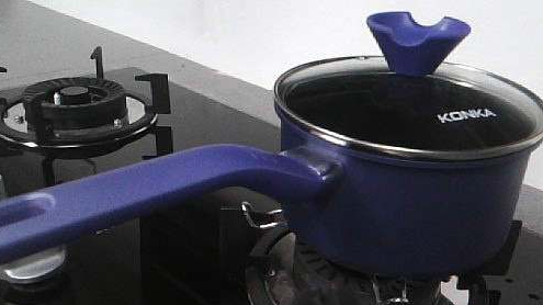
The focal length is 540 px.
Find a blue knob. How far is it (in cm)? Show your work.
Position in the image: (415, 49)
Edge pixels: (412, 75), (418, 24)
Size in pixels = √((418 − 412)² + (75 − 24)²) = 51 px
Real size ≈ 3.2 cm
Distance = focal length × real size ÷ size in pixels = 540 × 3.2 ÷ 51 = 33.9 cm
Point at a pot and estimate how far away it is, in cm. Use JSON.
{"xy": [395, 176], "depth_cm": 27.7}
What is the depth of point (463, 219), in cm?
29.3
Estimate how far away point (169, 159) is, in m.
0.23
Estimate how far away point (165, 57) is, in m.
0.87
